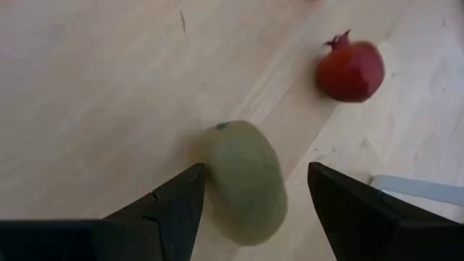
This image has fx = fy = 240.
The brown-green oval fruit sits 118 millimeters from the camera.
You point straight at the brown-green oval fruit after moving 3 millimeters left and 16 millimeters down.
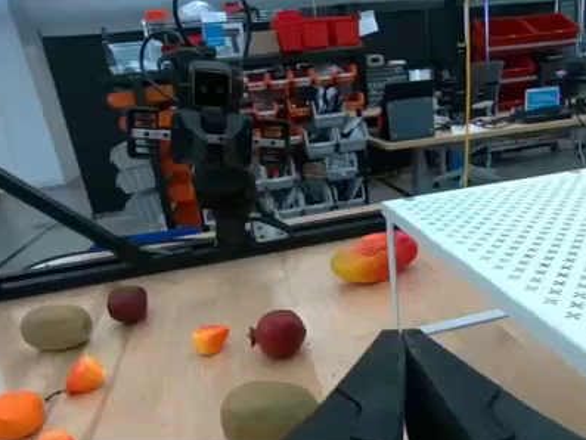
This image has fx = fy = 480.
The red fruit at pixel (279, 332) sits 451 millimeters from the camera.
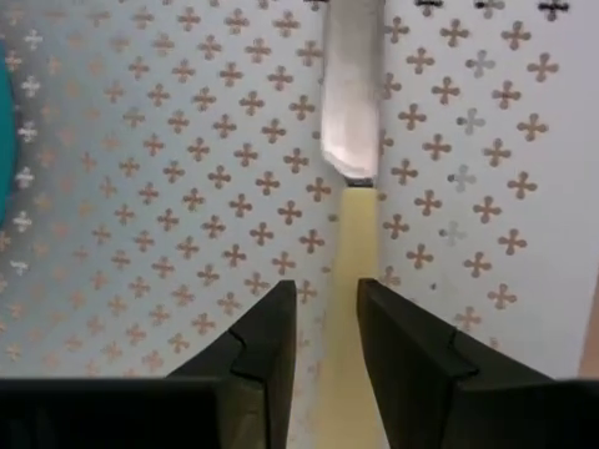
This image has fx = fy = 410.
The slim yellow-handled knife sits 124 millimeters from the camera.
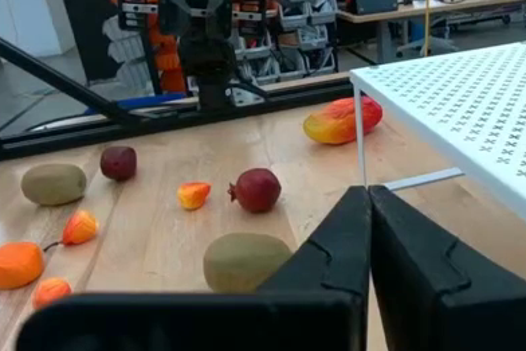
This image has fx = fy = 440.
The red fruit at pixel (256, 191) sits 451 millimeters from the camera.
